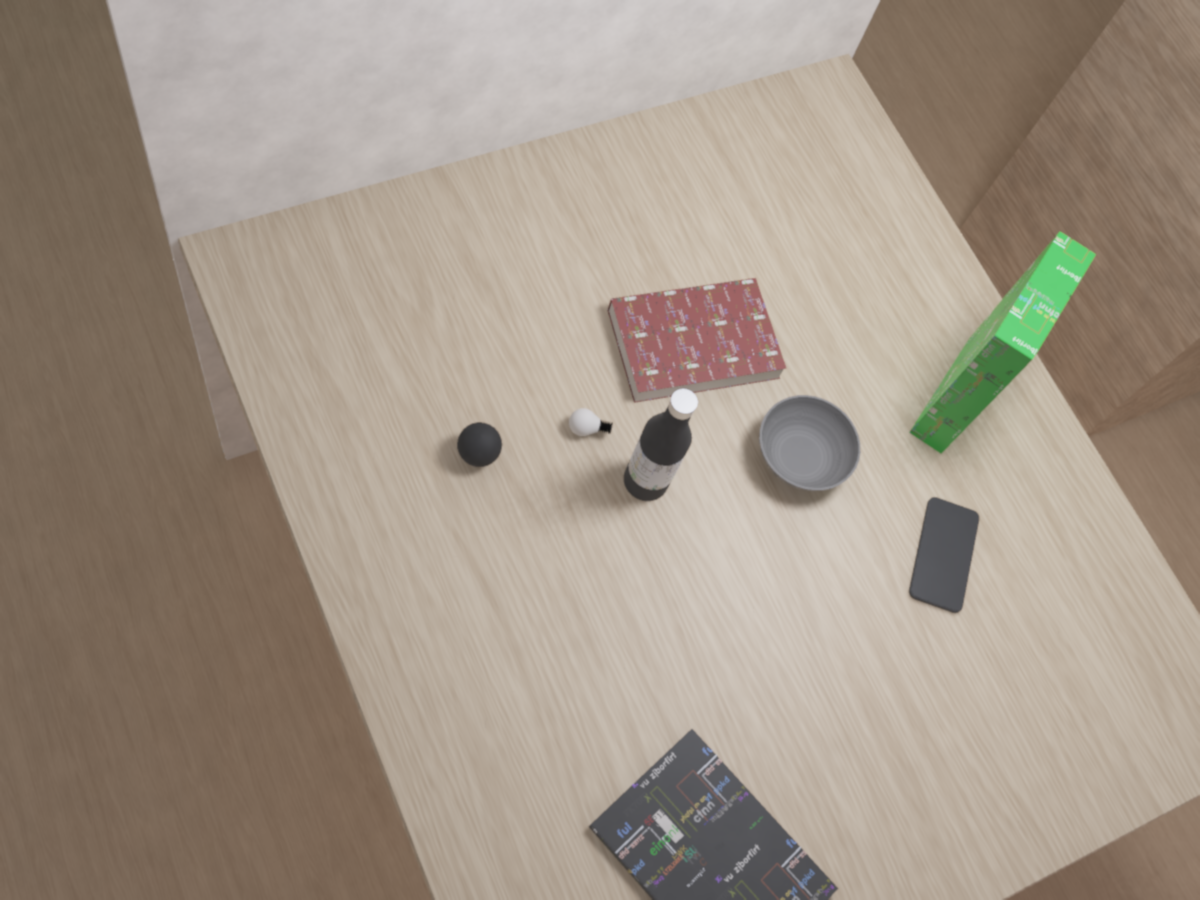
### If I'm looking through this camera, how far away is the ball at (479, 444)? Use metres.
1.60 meters

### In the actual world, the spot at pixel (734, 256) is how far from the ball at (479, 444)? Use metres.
0.49 meters

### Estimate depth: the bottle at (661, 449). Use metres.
1.53 meters

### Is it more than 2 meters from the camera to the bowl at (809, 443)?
Nope

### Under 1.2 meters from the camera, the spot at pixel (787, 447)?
Nope

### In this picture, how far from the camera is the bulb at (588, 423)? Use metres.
1.66 meters

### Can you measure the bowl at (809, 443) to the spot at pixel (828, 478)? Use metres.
0.06 meters

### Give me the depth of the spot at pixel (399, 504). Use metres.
1.61 meters

